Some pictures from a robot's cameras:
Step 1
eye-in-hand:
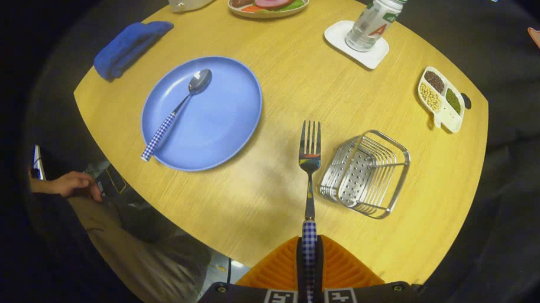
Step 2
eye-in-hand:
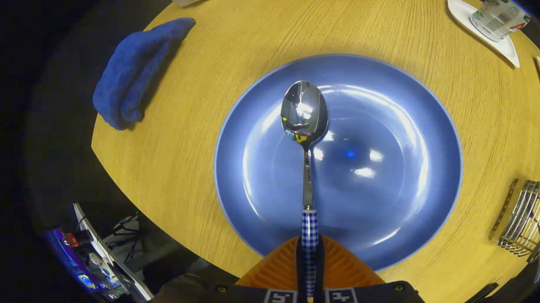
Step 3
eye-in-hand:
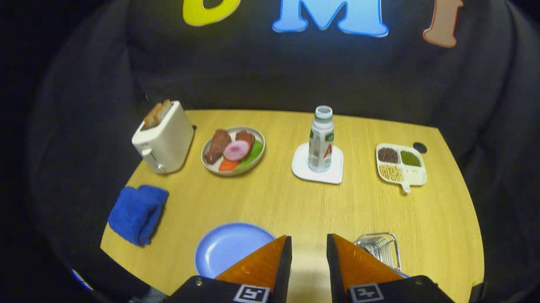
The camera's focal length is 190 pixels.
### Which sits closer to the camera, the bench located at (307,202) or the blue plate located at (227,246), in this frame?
The blue plate sits closer.

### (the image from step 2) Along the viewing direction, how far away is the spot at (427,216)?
It's roughly 12 cm from the lens.

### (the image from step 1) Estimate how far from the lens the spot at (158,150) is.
It's 28 cm away.

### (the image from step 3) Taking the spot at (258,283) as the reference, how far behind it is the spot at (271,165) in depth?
About 48 cm further away.

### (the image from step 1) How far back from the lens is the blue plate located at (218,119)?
Maybe 30 cm.

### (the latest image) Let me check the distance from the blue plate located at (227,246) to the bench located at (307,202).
Roughly 22 cm.

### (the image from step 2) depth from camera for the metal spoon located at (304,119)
15 cm.

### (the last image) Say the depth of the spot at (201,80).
I'd estimate 74 cm.

